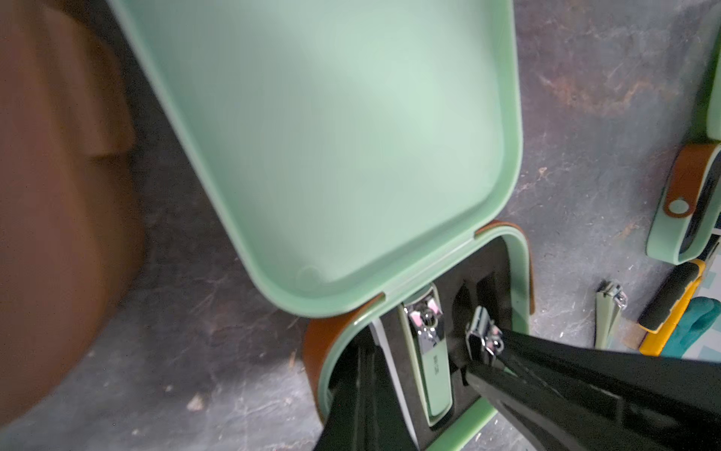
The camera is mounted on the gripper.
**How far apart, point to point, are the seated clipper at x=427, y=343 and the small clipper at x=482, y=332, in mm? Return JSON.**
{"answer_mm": 25}

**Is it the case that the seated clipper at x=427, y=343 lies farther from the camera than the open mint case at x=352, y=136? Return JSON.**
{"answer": true}

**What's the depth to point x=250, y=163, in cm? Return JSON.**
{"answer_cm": 7.1}

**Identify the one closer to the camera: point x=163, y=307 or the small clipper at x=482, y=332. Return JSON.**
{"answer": "point x=163, y=307"}

